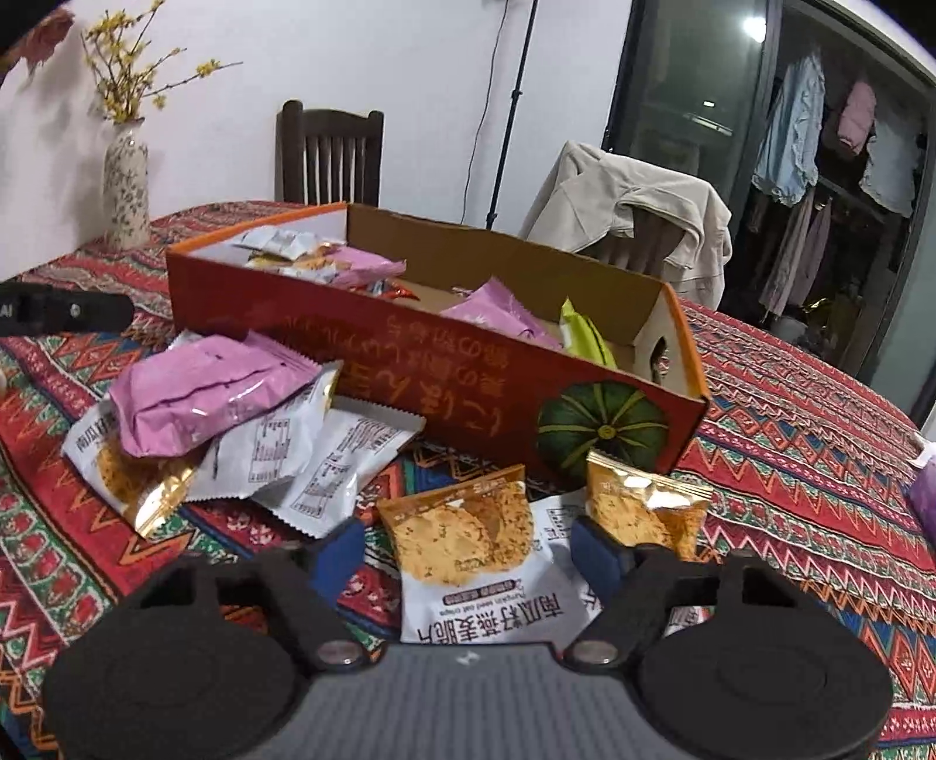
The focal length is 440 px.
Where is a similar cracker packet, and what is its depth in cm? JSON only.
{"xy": [479, 579], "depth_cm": 14.0}
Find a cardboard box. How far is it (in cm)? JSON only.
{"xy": [495, 397], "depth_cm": 19.3}
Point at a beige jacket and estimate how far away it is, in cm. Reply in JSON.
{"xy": [586, 199], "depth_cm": 101.0}
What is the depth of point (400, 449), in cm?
19.9
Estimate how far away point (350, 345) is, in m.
0.203
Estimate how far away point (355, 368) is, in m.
0.210
